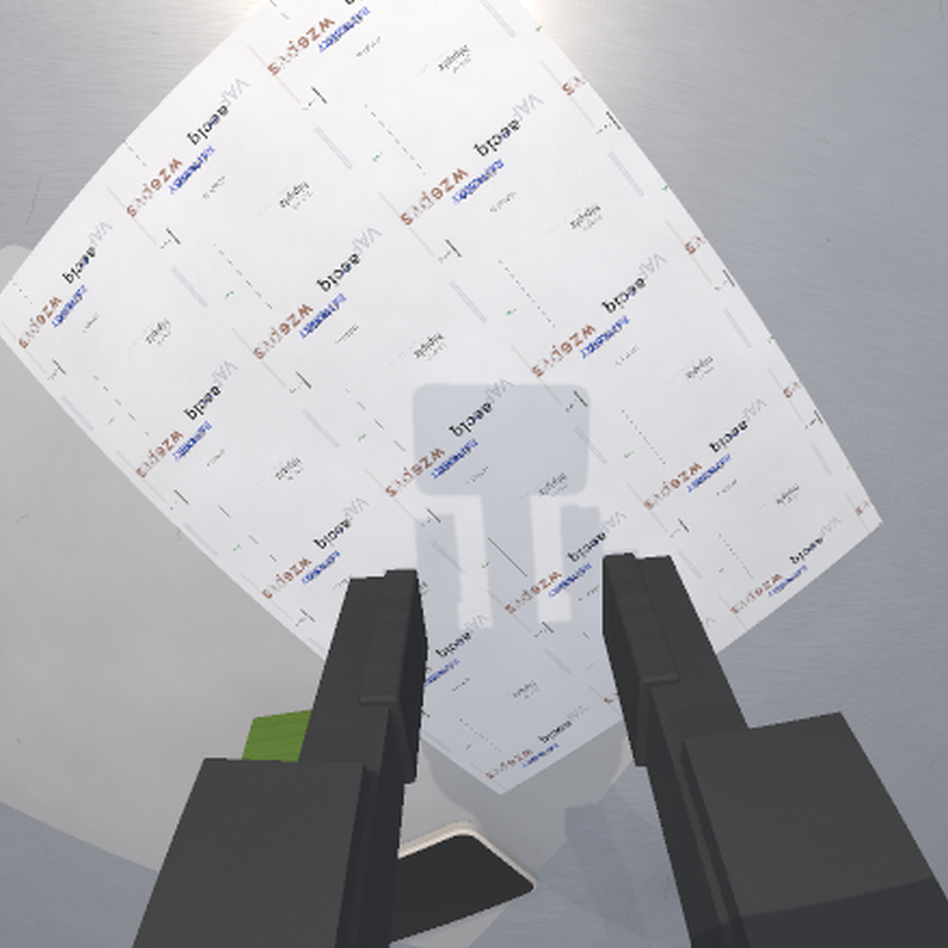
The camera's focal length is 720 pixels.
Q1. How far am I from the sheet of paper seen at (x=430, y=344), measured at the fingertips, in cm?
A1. about 11.9 cm

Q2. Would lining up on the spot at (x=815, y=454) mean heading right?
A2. yes

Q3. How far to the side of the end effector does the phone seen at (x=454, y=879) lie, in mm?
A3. left by 26 mm

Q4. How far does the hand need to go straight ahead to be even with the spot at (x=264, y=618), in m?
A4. about 0.110 m

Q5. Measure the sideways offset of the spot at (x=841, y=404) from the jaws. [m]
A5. right by 0.130 m

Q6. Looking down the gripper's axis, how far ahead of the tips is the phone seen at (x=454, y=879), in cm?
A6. about 10.3 cm

